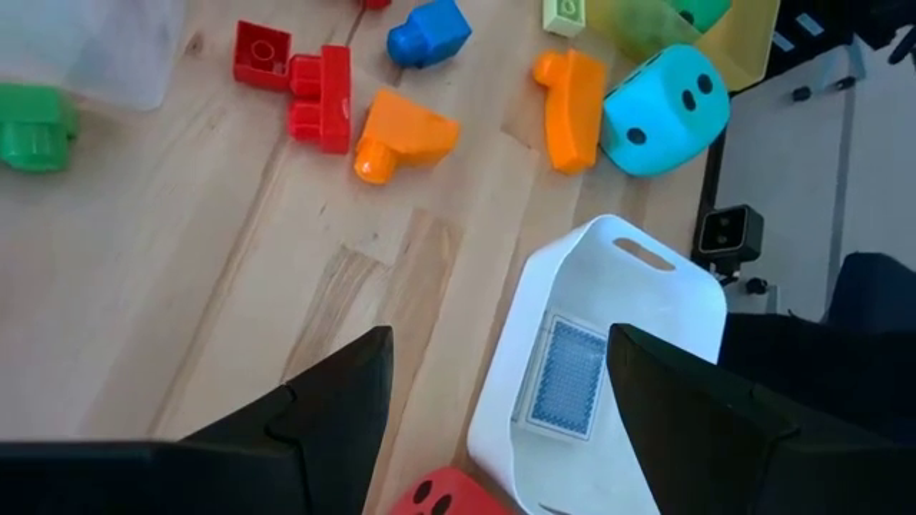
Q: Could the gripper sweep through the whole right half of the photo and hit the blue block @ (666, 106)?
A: yes
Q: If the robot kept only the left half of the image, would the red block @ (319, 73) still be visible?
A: yes
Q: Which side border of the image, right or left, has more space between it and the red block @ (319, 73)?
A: right
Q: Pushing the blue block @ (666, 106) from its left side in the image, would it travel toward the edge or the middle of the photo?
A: the edge
